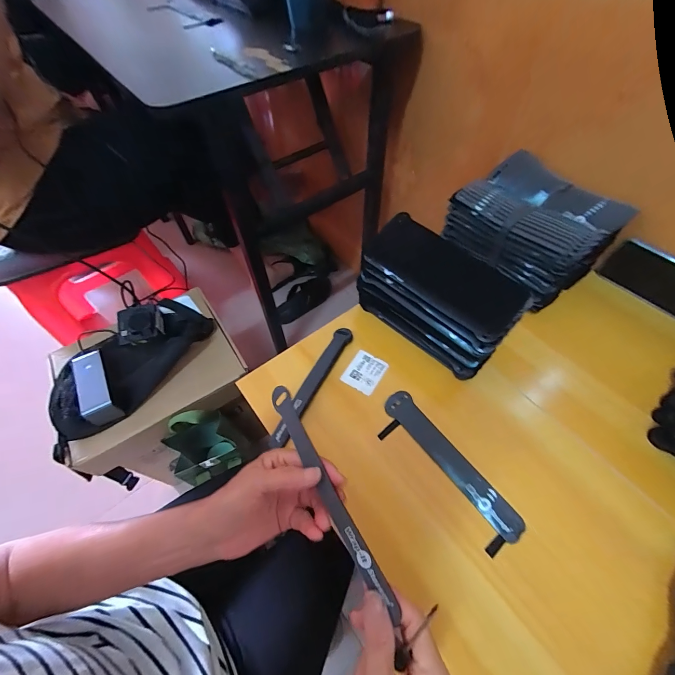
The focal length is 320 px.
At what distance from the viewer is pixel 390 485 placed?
0.37m

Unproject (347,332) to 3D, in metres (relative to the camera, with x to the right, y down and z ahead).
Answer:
(0.014, -0.008, 0.479)

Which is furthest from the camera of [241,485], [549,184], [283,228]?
[283,228]

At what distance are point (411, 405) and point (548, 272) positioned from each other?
0.909 ft

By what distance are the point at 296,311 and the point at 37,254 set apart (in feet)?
2.34

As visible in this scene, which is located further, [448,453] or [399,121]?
[399,121]

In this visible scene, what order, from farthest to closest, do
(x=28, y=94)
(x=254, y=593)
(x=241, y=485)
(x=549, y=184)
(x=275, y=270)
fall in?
(x=275, y=270) → (x=28, y=94) → (x=549, y=184) → (x=254, y=593) → (x=241, y=485)

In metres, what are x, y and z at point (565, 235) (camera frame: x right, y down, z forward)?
(0.305, -0.136, 0.426)

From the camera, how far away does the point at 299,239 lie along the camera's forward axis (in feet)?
4.43

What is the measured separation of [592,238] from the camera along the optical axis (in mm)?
411

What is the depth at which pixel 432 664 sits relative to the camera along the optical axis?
0.669ft

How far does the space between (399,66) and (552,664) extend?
88.4 cm

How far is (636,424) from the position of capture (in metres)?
0.41

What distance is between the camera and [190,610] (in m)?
0.36

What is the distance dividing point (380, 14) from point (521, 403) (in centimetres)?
70.5

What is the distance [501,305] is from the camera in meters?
0.38

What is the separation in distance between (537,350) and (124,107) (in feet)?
2.99

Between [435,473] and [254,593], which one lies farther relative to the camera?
[254,593]

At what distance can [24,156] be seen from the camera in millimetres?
531

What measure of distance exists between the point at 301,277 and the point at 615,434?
1059mm

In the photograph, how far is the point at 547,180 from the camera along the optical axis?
0.50m

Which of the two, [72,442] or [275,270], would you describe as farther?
[275,270]

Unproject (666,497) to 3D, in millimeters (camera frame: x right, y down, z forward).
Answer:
(371, 180, 357)
